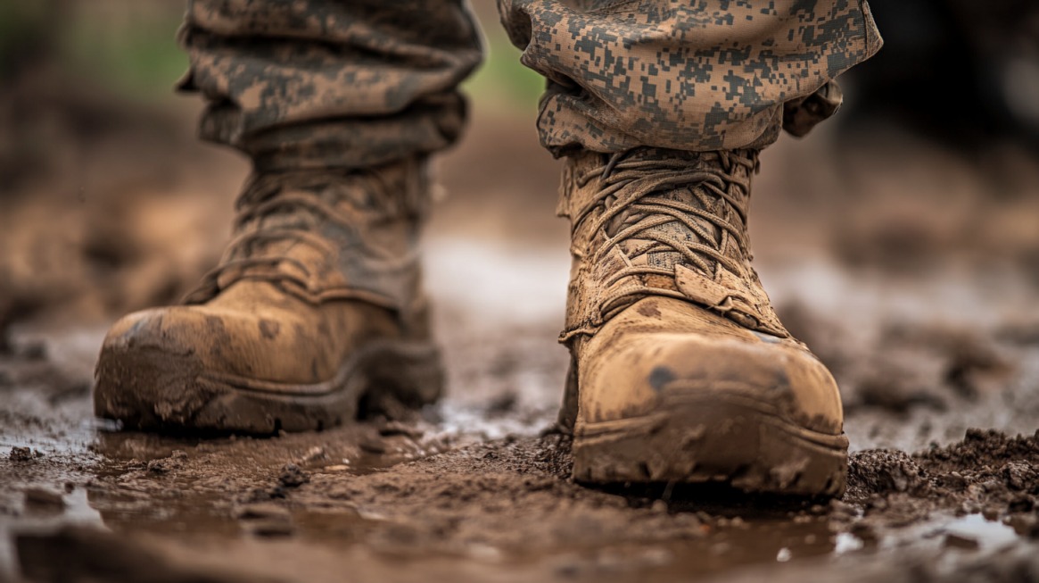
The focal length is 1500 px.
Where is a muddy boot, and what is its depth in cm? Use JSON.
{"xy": [287, 315], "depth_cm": 69.4}
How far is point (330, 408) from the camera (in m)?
0.710
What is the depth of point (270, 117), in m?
0.736
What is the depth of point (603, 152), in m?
0.653
